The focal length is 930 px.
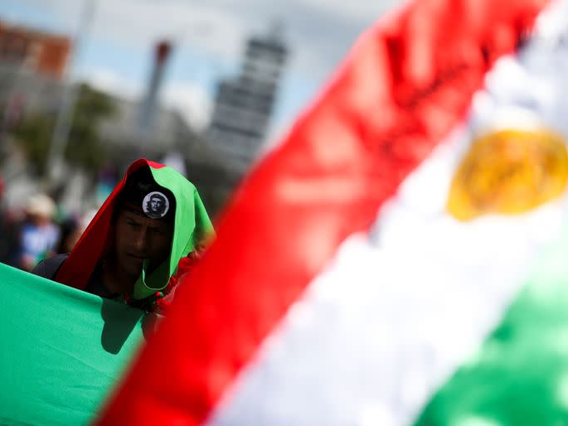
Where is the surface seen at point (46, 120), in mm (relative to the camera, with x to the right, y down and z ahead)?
(-15511, -6048, 60714)

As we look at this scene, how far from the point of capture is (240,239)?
0.88 m

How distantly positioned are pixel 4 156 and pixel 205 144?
22277mm

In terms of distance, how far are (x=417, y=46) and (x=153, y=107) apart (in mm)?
40314

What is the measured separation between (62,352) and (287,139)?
2152mm

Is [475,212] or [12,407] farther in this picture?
[12,407]

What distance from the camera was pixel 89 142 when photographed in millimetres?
60798

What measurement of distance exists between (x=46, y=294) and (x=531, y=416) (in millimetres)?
2297

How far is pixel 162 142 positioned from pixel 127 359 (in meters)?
68.5

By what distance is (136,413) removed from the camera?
2.98 ft

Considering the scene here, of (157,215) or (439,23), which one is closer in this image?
(439,23)

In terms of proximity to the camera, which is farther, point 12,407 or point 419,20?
point 12,407

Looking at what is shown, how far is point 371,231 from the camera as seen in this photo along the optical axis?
0.94m

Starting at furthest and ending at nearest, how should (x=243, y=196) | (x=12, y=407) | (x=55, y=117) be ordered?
(x=55, y=117) → (x=12, y=407) → (x=243, y=196)

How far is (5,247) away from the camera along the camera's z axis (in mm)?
11102

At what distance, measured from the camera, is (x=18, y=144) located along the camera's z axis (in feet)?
189

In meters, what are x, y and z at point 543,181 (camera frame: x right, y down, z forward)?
(0.26, -0.03, 0.94)

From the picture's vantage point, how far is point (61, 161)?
197ft

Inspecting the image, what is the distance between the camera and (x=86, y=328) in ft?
9.72

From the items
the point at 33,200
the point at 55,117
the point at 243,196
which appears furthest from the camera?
the point at 55,117

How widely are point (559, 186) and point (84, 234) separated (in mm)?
2221

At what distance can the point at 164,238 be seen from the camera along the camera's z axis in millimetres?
3011

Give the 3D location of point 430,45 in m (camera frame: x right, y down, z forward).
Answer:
(0.15, -0.17, 0.94)
